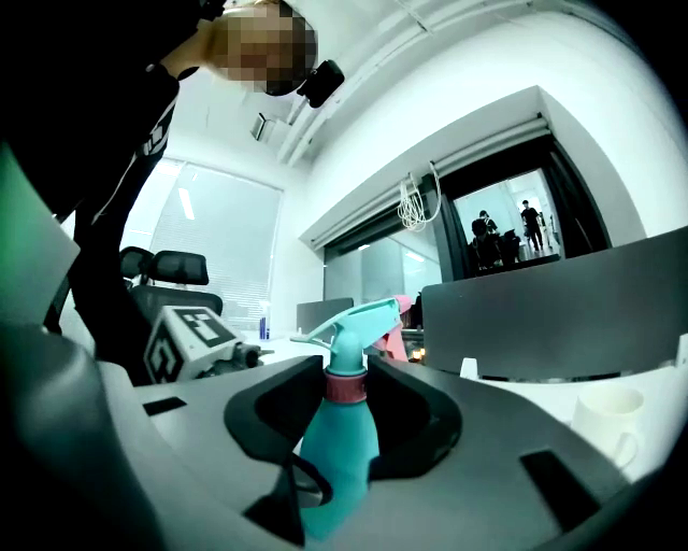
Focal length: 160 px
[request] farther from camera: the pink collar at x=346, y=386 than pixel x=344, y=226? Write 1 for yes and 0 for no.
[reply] 0
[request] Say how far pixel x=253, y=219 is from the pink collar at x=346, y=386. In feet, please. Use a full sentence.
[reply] The distance separating pixel x=253, y=219 and the pink collar at x=346, y=386 is roughly 6.0ft.
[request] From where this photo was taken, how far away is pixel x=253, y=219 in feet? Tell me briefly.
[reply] Measured from the camera, pixel x=253, y=219 is 4.9ft away.
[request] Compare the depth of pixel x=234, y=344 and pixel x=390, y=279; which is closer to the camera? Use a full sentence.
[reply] Out of pixel x=234, y=344 and pixel x=390, y=279, closest to the camera is pixel x=234, y=344.
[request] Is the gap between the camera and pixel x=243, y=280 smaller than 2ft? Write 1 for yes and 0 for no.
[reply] 0
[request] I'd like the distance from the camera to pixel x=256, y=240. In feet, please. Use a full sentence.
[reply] The distance between the camera and pixel x=256, y=240 comes out to 5.0ft.
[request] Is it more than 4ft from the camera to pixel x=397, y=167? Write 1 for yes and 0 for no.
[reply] 0
